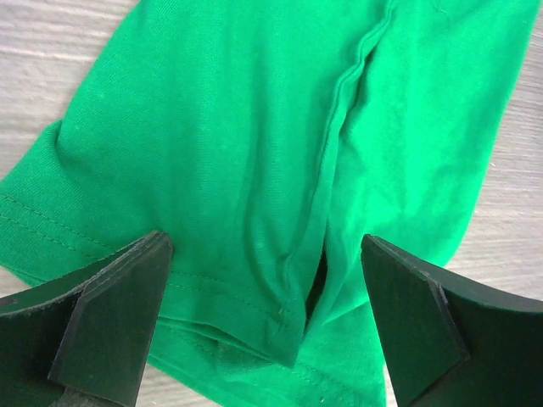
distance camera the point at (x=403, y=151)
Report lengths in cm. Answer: The point at (x=403, y=151) sits about 19.4 cm away.
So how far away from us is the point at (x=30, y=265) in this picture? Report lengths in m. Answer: Depth: 0.127 m.
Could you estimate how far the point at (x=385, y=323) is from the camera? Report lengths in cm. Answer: Looks like 12.2 cm.
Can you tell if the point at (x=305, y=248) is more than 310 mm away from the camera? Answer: No
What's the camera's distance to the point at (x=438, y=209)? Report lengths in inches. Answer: It's roughly 7.9 in from the lens.
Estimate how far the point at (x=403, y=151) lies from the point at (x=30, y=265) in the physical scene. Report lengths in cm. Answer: It comes to 19.1 cm.
